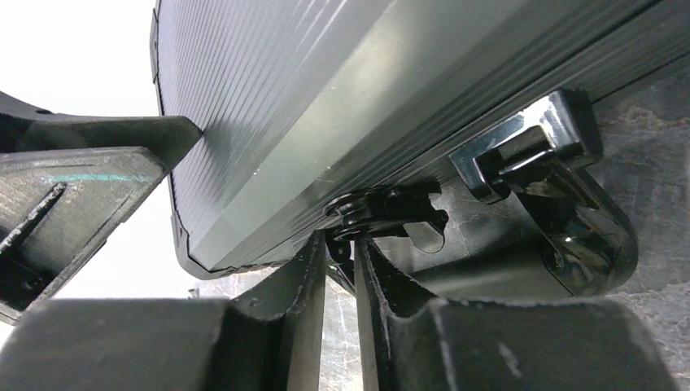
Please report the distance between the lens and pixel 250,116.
Roughly 120 mm.
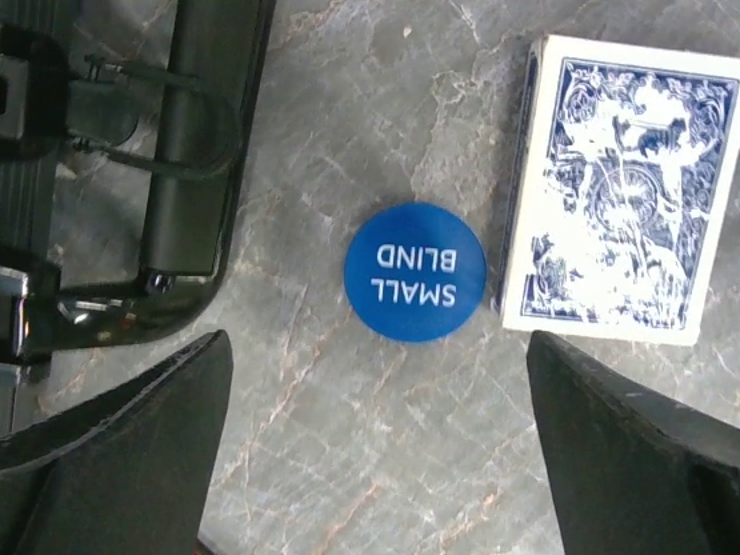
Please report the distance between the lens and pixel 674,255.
Roughly 179 mm.
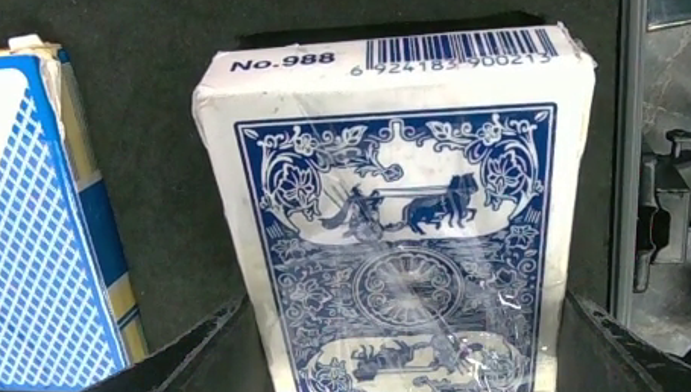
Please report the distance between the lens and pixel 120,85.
Roughly 156 mm.
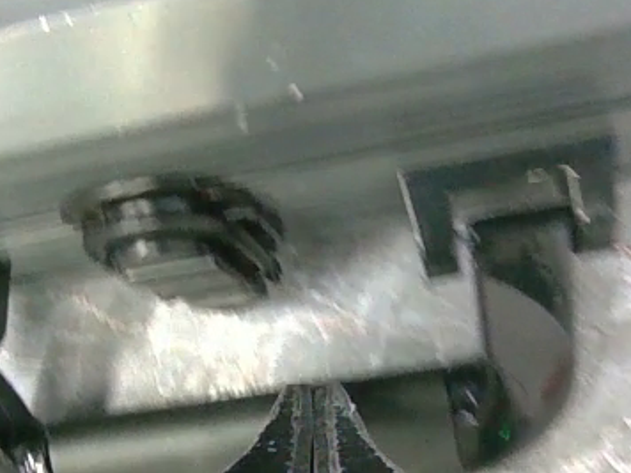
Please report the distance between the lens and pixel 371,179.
Roughly 137 mm.
